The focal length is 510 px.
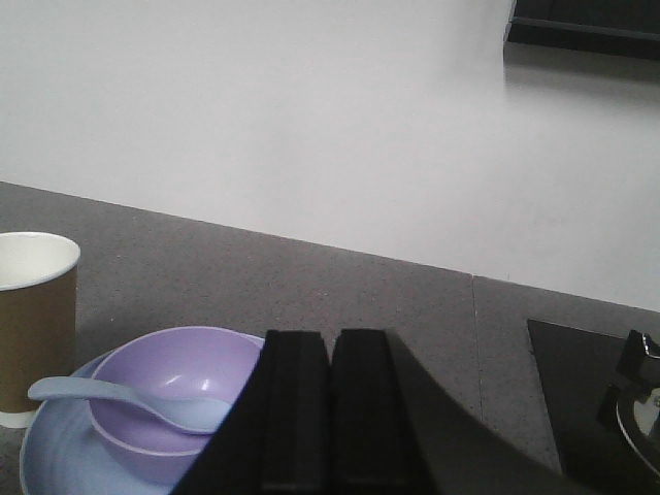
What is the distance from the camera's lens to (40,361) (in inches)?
14.77

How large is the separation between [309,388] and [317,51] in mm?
628

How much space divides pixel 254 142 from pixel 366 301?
28.0cm

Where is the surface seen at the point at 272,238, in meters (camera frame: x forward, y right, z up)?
(0.756, -0.087, -0.014)

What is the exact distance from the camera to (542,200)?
66.0 centimetres

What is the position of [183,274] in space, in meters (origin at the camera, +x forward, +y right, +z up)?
(0.630, -0.183, -0.056)

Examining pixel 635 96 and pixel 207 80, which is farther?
pixel 207 80

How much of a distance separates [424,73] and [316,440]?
2.034 feet

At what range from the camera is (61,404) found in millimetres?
387

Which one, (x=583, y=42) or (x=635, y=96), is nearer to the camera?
(x=583, y=42)

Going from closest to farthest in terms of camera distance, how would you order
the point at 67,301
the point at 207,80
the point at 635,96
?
the point at 67,301
the point at 635,96
the point at 207,80

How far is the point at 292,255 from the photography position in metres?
0.712

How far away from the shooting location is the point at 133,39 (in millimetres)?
713

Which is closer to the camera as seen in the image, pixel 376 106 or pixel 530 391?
pixel 530 391

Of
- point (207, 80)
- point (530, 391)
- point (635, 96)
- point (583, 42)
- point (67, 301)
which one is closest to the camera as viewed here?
point (67, 301)

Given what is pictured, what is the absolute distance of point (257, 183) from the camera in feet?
2.442

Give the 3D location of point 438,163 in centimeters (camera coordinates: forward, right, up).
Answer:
(67.4, 14.1, 8.7)

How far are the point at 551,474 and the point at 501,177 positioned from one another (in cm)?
63.4

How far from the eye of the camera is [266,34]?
670mm

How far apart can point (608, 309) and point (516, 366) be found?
217 millimetres

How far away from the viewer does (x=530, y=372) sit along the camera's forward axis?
523 mm

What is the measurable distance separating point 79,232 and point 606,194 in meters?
0.689

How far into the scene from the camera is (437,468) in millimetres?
66
